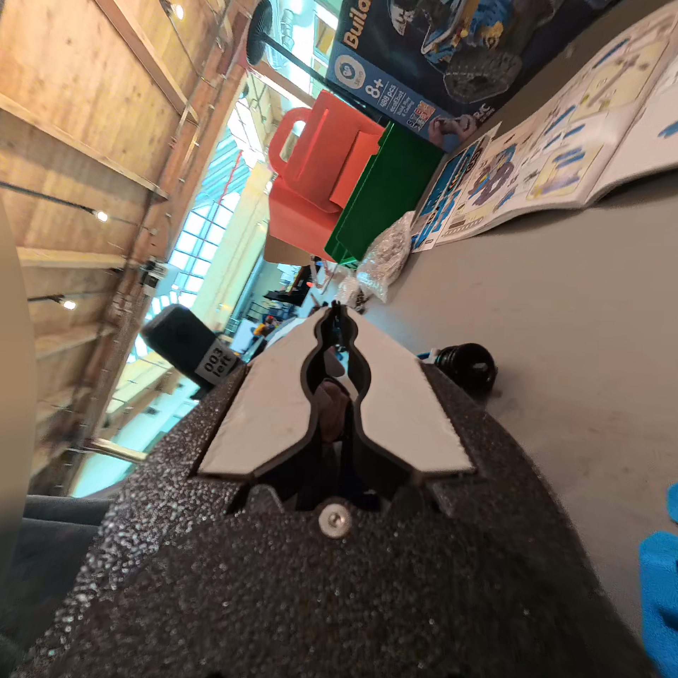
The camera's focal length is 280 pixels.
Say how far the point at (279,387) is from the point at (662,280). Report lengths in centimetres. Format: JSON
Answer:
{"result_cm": 16.3}
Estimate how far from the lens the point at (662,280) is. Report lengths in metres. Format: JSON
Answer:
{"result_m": 0.120}
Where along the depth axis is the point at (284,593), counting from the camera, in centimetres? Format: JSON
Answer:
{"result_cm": 4.3}
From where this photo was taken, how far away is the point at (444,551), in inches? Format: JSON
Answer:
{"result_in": 1.9}
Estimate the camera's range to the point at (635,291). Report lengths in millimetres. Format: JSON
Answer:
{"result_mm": 127}
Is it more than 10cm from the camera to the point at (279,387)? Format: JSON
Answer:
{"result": false}
